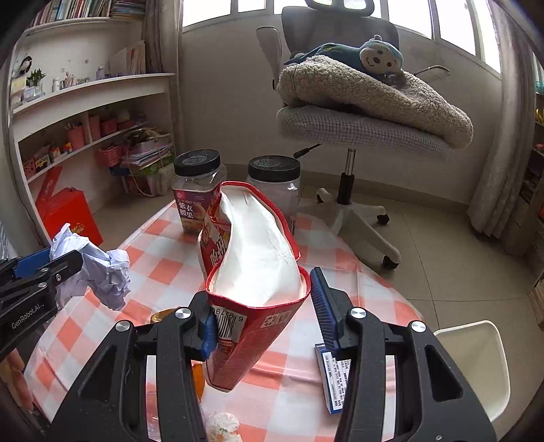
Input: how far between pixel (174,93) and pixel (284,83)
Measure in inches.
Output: ~40.0 in.
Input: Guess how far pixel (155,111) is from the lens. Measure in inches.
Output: ~43.1 in.
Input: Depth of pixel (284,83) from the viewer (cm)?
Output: ~38.7 cm.
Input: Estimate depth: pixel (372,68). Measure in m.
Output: ~0.366 m.
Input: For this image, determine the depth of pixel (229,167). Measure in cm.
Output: ~133.1 cm.
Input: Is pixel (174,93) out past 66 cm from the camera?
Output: Yes.
